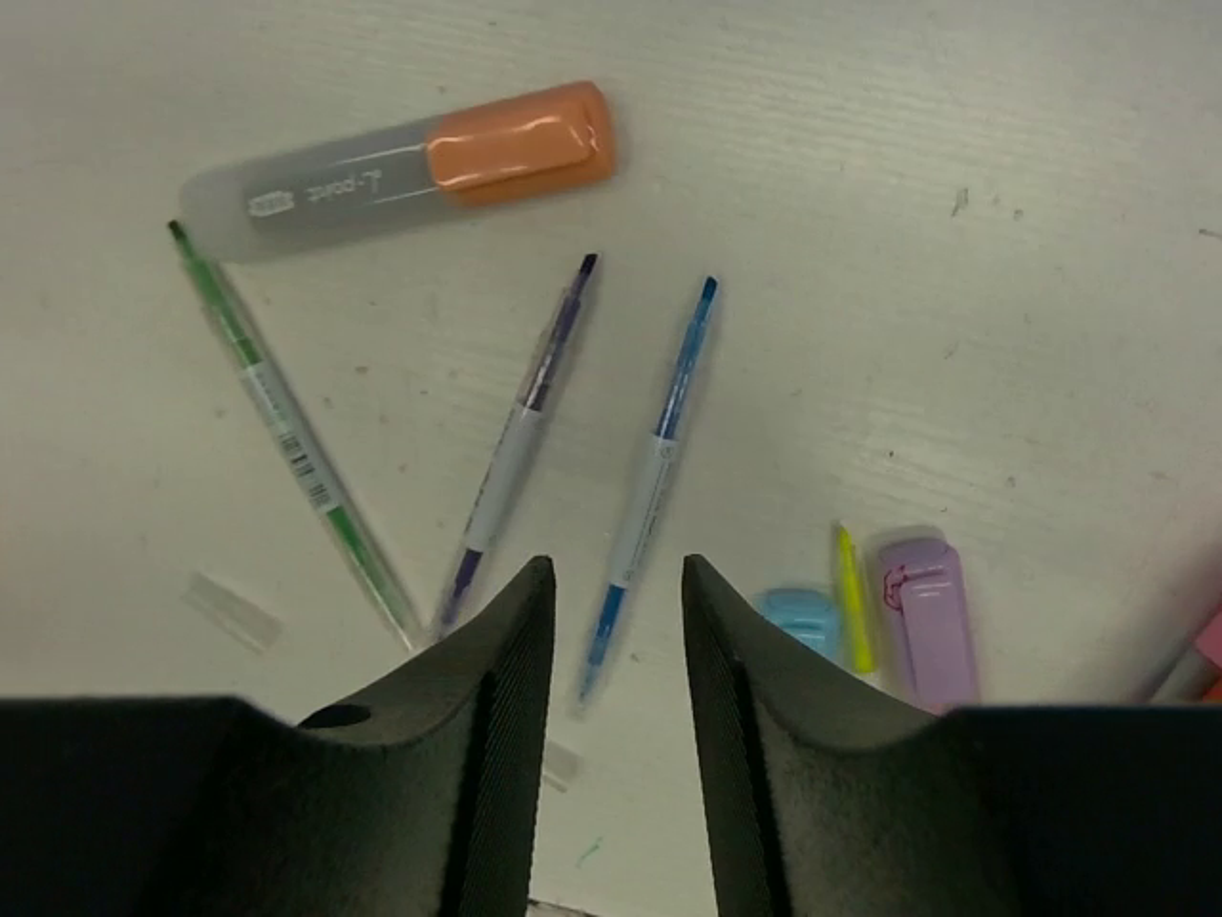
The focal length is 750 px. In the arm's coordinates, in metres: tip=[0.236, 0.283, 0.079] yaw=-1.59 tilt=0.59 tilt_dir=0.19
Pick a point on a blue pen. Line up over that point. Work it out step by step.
Blue pen: pixel (638, 524)
Going straight down, the gripper lands at: (657, 459)
Gap right in the image ≈ -0.006 m
Gap up in the image ≈ -0.021 m
Image right, in the arm's axes = (cos(yaw), sin(yaw)) = (cos(-1.59), sin(-1.59)) = (-0.019, -1.000)
Image up, in the arm's axes = (-sin(yaw), cos(yaw)) = (1.000, -0.019)
Move = gap right × image right + gap up × image up = -0.006 × (-0.019, -1.000) + (-0.021) × (1.000, -0.019) = (-0.021, 0.006) m
Target = tip + move = (0.236, 0.283) + (-0.021, 0.006) = (0.215, 0.289) m
Length of the move = √((-0.021)² + 0.006²) = 0.022 m
Already lined up (within 0.02 m)? 0.022 ≥ 0.02, so no
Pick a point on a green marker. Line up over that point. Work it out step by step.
Green marker: pixel (264, 383)
Going straight down, the gripper lands at: (657, 459)
Gap right in the image ≈ -0.115 m
Gap up in the image ≈ 0.021 m
Image right, in the arm's axes = (cos(yaw), sin(yaw)) = (cos(-1.59), sin(-1.59)) = (-0.019, -1.000)
Image up, in the arm's axes = (-sin(yaw), cos(yaw)) = (1.000, -0.019)
Move = gap right × image right + gap up × image up = -0.115 × (-0.019, -1.000) + 0.021 × (1.000, -0.019) = (0.023, 0.115) m
Target = tip + move = (0.236, 0.283) + (0.023, 0.115) = (0.259, 0.398) m
Length of the move = √(0.023² + 0.115²) = 0.117 m
Already lined up (within 0.02 m)? 0.117 ≥ 0.02, so no
